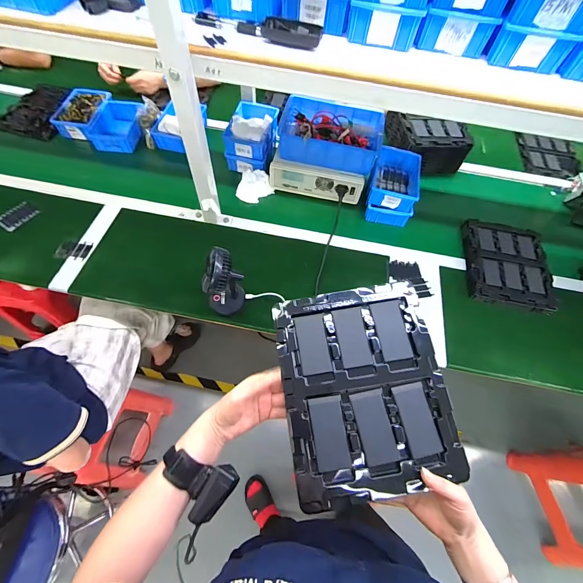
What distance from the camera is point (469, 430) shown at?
5.204ft

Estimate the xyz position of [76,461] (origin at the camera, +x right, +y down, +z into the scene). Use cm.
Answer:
(-46.2, 36.7, 65.2)

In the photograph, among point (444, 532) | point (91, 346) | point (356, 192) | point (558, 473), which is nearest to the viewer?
point (444, 532)

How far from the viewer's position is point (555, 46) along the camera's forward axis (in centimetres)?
56.1

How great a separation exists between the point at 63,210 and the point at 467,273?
1246 mm

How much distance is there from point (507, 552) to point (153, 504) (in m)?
1.926

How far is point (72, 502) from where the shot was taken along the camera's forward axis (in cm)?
101.5

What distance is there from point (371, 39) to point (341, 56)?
6.1 cm

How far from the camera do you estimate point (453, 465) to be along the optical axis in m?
0.389

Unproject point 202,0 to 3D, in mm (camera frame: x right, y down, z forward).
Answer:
(-180, -588, 612)

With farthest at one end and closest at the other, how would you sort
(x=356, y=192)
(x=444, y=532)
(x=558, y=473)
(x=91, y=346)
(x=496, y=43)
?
(x=558, y=473) > (x=356, y=192) > (x=91, y=346) > (x=496, y=43) > (x=444, y=532)

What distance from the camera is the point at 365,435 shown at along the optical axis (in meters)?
0.397

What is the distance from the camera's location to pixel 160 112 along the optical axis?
108.3cm

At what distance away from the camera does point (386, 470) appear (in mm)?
381

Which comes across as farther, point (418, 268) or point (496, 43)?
point (418, 268)

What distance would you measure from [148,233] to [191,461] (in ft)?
2.342

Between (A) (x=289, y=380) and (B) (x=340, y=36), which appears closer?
(A) (x=289, y=380)

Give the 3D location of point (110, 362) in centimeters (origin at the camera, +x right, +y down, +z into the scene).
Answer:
(-51.9, 20.4, 87.0)

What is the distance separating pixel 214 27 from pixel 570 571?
2137 mm

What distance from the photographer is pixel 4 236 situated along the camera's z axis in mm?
843

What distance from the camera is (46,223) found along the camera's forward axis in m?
0.908

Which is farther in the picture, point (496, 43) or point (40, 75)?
point (40, 75)

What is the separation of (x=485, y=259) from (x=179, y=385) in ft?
4.286
